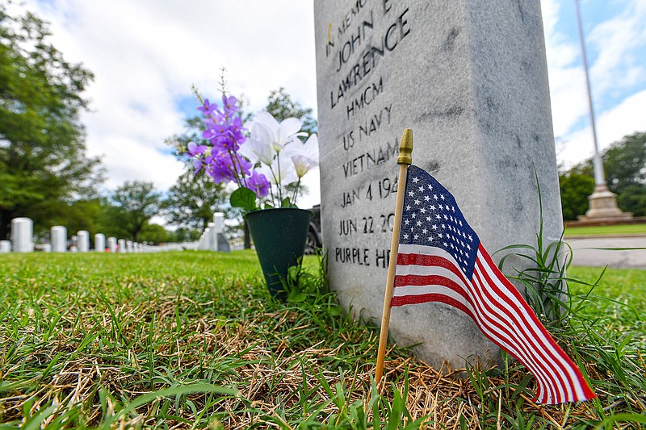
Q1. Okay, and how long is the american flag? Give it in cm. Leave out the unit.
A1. 31.1

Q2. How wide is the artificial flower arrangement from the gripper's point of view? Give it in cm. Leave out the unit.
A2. 21.1

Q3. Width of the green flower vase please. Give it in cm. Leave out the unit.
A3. 11.0

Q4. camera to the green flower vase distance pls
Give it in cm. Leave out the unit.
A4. 80.0

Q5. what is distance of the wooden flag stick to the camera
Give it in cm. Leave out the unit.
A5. 46.7

